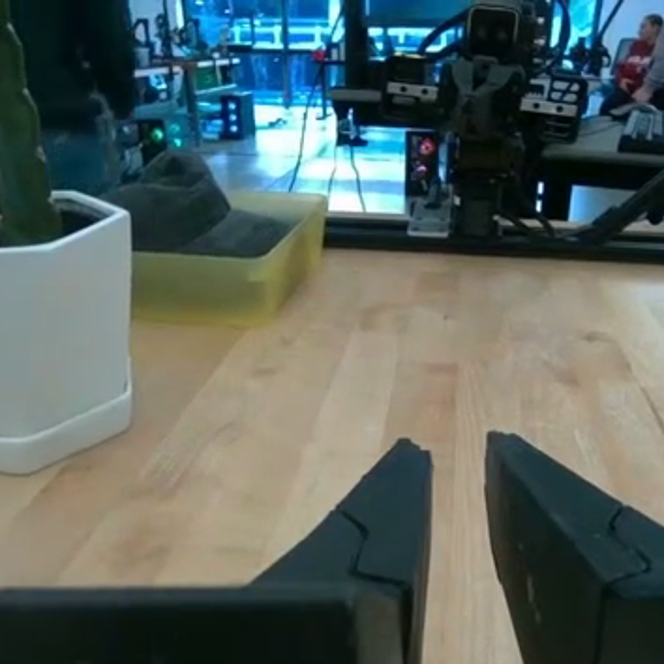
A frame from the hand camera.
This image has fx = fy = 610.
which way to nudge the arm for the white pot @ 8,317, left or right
left
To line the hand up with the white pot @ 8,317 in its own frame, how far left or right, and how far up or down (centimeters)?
left 21.6 and down 4.1
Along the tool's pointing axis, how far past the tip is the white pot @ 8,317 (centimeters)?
20.8
